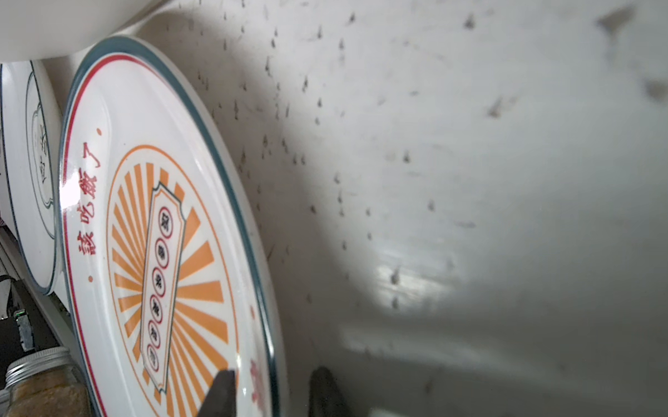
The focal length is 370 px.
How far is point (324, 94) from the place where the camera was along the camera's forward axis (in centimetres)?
8.0

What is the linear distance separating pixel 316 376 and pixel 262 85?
0.067 m

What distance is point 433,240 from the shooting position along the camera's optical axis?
2.88 inches

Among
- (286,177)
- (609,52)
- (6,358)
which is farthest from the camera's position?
(6,358)

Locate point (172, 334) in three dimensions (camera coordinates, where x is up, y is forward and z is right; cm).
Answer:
(-4.6, 14.2, -6.4)

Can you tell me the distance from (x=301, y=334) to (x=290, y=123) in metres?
0.052

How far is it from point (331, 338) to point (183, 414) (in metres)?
0.089

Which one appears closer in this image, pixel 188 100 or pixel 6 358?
pixel 188 100

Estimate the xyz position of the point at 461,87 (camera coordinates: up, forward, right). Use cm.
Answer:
(1.8, 6.3, 2.0)

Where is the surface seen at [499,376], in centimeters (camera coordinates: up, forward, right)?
(-2.6, 7.2, 2.7)

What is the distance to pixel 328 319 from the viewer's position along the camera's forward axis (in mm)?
95

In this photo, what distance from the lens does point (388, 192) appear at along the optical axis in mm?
76

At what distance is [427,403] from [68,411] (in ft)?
0.885

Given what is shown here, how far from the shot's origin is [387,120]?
0.072 metres

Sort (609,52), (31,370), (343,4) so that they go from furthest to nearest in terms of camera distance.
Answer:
(31,370)
(343,4)
(609,52)

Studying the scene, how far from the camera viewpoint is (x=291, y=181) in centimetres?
9.2

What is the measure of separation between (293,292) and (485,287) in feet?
0.160

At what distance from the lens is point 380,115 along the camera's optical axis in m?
0.073

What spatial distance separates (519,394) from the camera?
7.1 cm

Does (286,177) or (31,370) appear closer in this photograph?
(286,177)

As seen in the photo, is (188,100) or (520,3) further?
(188,100)

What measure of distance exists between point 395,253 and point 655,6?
0.164 ft

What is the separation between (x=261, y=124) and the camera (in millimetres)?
95
